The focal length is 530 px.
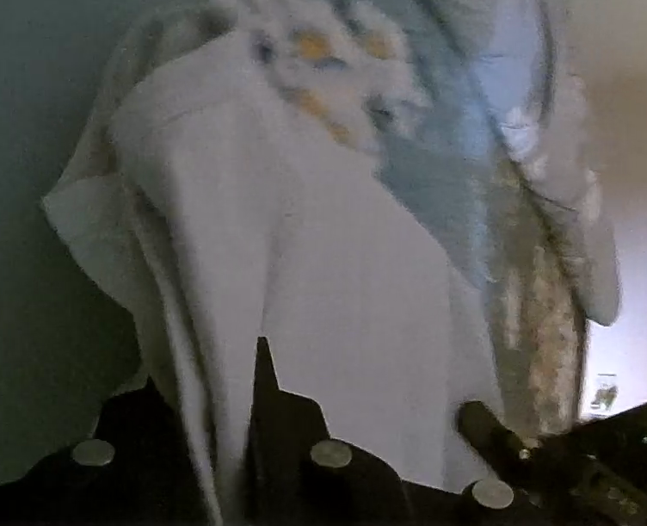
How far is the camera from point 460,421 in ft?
0.804

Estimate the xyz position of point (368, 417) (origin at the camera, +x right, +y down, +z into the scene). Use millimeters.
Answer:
(18, 56, 186)

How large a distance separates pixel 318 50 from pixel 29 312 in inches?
8.34

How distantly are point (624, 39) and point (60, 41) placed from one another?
2968mm

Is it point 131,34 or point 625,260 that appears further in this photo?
point 625,260

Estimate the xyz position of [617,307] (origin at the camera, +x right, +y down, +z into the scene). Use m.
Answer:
(0.693, 0.119, 1.085)

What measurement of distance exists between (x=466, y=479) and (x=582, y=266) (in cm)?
65.5

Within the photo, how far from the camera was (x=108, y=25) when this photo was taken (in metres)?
0.166

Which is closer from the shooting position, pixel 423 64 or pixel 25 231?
pixel 25 231

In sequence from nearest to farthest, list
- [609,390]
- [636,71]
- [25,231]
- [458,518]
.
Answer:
[458,518], [25,231], [609,390], [636,71]

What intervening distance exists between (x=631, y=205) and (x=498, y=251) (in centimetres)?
198.9

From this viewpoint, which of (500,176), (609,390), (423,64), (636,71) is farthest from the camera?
(636,71)

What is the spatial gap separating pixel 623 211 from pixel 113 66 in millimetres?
2428

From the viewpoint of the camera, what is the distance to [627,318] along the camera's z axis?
76.73 inches

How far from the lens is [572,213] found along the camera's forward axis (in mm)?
672

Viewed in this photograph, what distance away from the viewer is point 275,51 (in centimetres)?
24.9

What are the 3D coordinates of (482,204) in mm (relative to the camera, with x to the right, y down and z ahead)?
(161, -54, 507)

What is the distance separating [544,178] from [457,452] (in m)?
0.459

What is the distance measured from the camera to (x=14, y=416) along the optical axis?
0.453 ft

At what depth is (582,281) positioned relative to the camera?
87.0 cm

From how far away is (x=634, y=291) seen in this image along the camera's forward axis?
6.455 feet

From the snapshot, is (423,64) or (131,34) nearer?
(131,34)

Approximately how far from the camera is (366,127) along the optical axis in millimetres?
317
